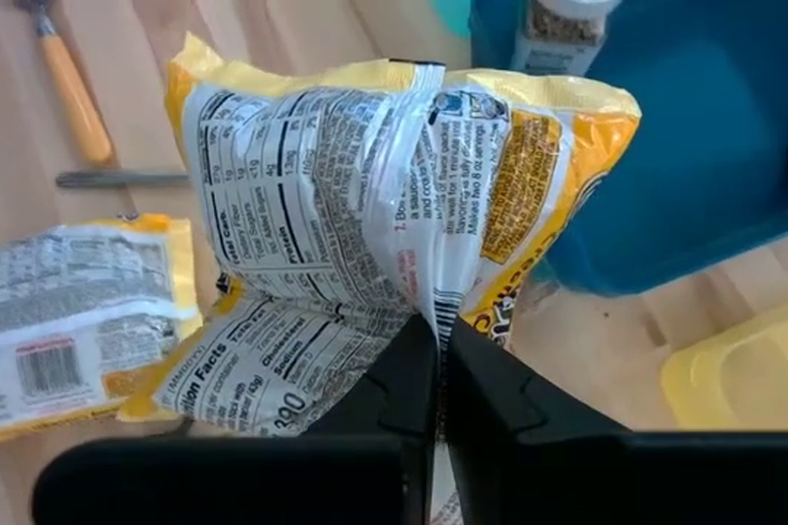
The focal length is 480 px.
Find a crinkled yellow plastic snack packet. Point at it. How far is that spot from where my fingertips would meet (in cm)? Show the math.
Where the fingertips would meet: at (445, 341), depth: about 10.9 cm
Crinkled yellow plastic snack packet: at (75, 311), depth: about 24.4 cm
Forward = object depth - fingertip depth = 24.4 - 10.9 = 13.5 cm
Right of the fingertips: about -17.8 cm
Down from the fingertips: about 0.8 cm
Distance = sqrt(forward^2 + right^2 + down^2) = sqrt(13.5^2 + (-17.8)^2 + 0.8^2) = 22.4 cm
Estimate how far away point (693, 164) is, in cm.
30.2
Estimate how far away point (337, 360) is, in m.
0.101
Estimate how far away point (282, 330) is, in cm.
10.7
